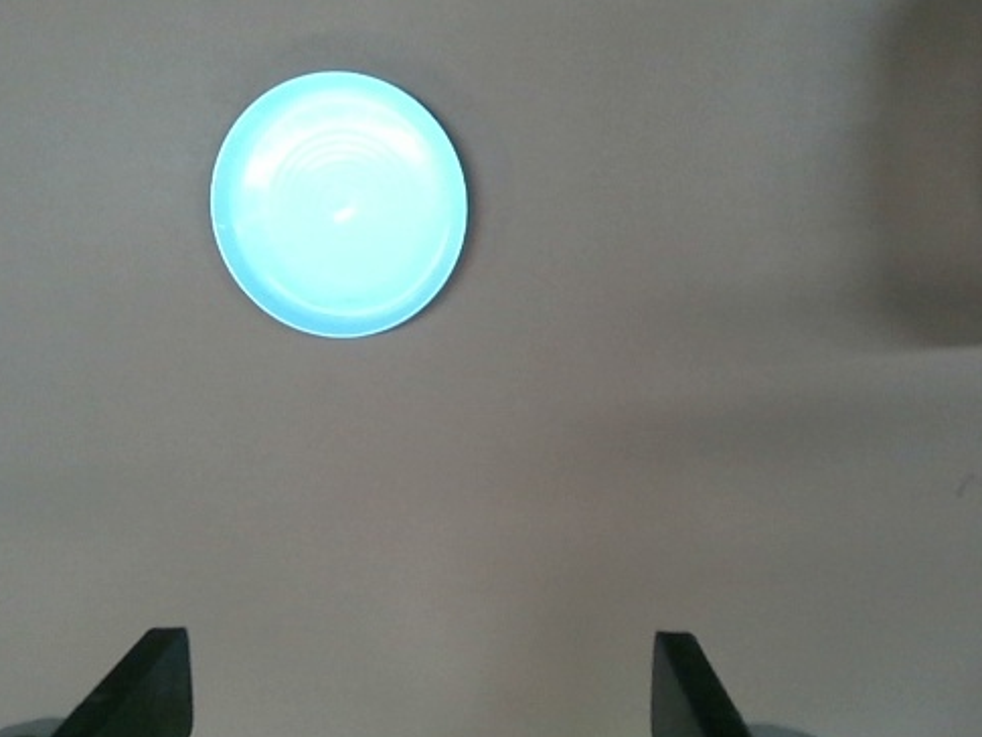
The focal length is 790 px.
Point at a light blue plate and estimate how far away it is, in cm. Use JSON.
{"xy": [339, 199], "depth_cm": 57.0}
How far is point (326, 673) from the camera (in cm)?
66.2
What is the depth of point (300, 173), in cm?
56.8
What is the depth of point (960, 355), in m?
0.567
